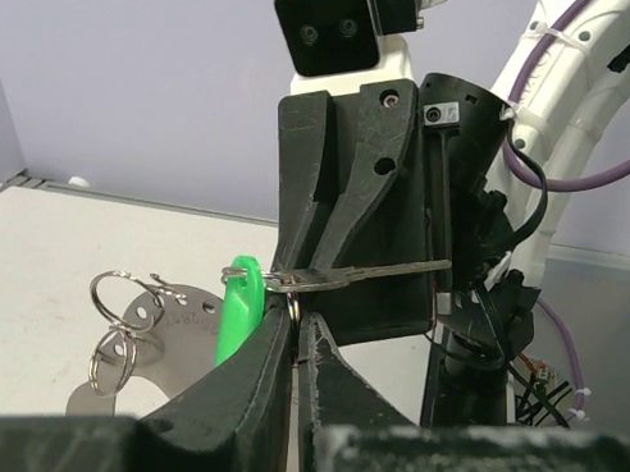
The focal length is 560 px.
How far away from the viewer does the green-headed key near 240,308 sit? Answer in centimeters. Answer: 14.8 cm
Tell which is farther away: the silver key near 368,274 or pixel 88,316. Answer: pixel 88,316
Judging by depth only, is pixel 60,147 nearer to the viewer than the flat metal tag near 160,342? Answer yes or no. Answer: no
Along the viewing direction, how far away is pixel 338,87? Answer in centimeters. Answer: 25.2 cm
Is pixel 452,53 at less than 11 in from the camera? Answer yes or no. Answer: no
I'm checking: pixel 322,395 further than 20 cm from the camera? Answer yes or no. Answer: no
